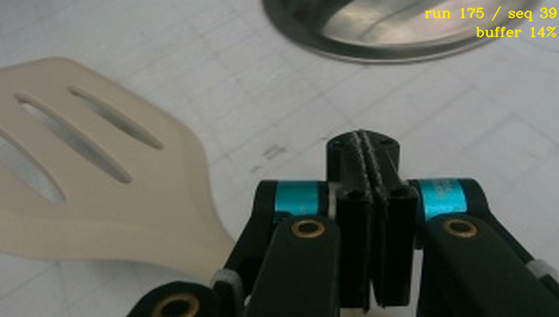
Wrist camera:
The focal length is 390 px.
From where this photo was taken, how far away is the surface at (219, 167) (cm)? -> ~15.8 cm
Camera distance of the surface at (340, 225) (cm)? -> ~7.2 cm
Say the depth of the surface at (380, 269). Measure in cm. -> ~7.3 cm
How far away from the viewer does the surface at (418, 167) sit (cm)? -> ~13.6 cm
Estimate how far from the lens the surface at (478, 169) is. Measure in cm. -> ~12.9 cm
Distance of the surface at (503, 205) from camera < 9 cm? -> no
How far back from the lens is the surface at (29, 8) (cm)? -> ~27.2 cm
